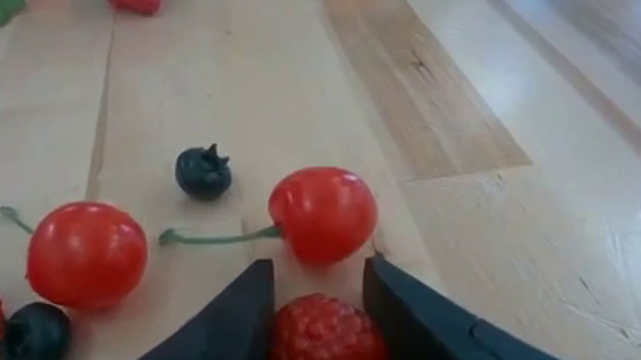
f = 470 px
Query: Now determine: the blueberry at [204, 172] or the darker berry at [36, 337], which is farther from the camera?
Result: the blueberry
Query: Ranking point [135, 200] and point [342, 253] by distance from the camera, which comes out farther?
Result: point [135, 200]
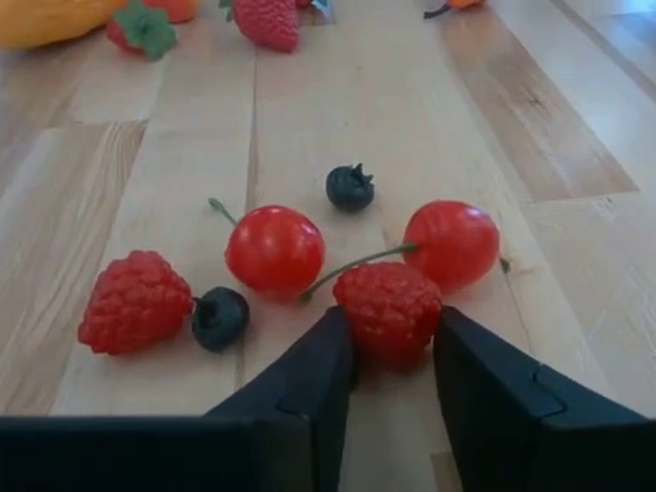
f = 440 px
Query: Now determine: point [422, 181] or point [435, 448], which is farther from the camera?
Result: point [422, 181]
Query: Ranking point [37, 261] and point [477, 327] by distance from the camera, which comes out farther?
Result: point [37, 261]
